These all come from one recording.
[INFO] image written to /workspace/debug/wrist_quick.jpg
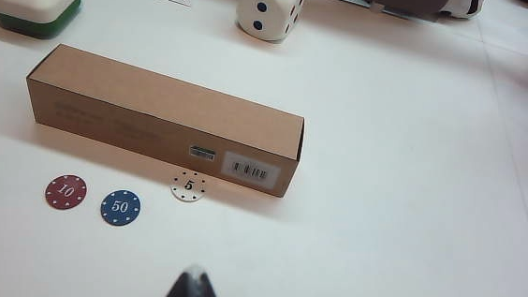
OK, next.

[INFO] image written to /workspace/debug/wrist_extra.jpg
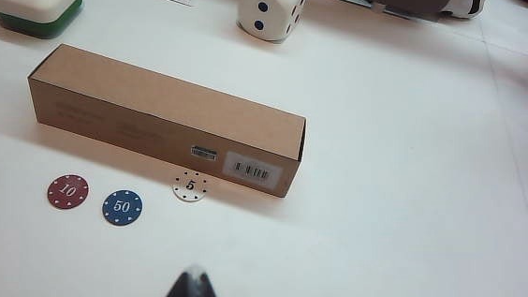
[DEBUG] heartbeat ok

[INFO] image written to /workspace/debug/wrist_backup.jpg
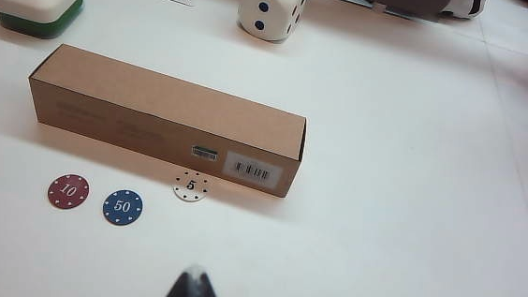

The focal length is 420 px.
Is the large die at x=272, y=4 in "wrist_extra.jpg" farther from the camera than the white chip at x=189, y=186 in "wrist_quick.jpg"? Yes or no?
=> Yes
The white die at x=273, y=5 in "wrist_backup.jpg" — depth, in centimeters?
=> About 61.8 cm
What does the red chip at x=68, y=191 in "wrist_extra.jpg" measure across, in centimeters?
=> About 4.0 cm
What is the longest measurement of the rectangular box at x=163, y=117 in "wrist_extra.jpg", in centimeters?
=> About 29.2 cm
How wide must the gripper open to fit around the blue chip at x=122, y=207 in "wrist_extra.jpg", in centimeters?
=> About 3.9 cm
